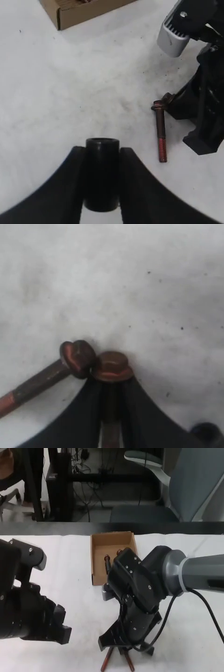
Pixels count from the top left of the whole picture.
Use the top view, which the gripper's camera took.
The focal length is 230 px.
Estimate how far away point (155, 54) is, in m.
0.33
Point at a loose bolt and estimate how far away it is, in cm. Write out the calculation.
Location: (160, 133)
Edge pixels: (157, 100), (160, 162)
Apparent span = sqrt((160 - 157)**2 + (162 - 100)**2) = 62 px
True span ~ 7.5 cm
Depth = focal length * true span / apparent span = 230 * 7.5 / 62 = 27.8 cm
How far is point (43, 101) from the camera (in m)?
0.28
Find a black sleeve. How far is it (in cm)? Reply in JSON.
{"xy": [101, 179], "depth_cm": 10.7}
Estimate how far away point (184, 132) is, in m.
0.29
